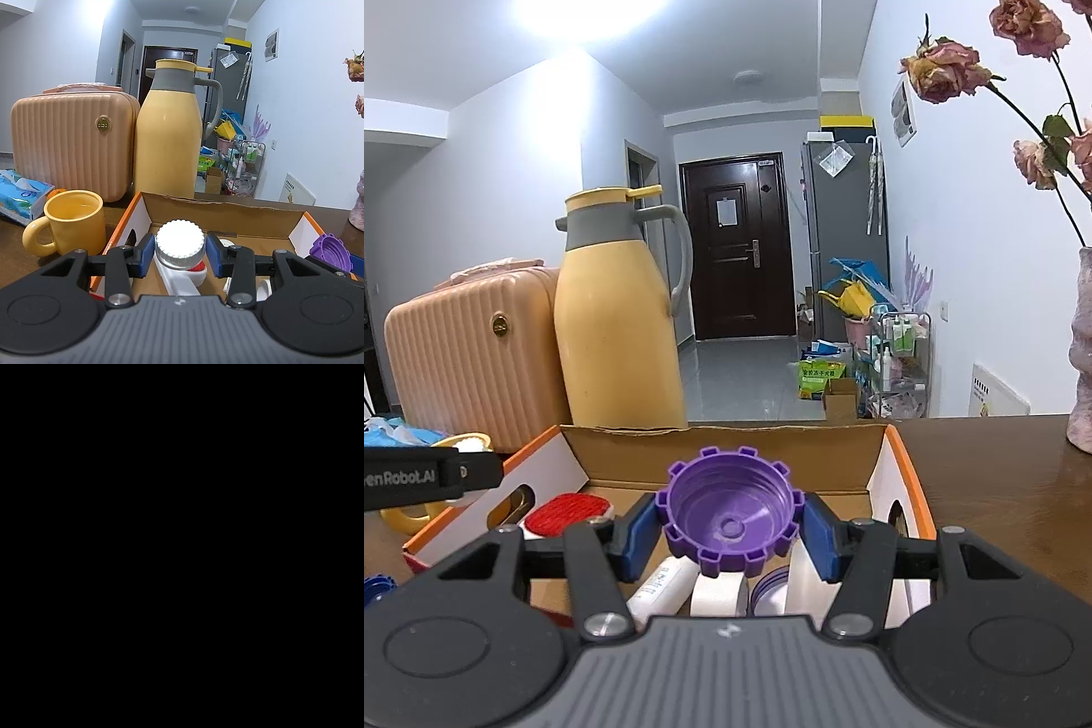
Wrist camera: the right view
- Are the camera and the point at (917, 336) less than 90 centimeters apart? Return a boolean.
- False
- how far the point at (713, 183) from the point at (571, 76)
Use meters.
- Looks like 2.299 meters.
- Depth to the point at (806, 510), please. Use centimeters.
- It's 12.5 centimeters away.
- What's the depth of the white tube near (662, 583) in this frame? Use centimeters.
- 22.8 centimeters, roughly.
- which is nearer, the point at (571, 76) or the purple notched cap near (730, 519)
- Looks like the purple notched cap near (730, 519).
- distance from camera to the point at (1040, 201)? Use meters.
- About 0.751 meters.
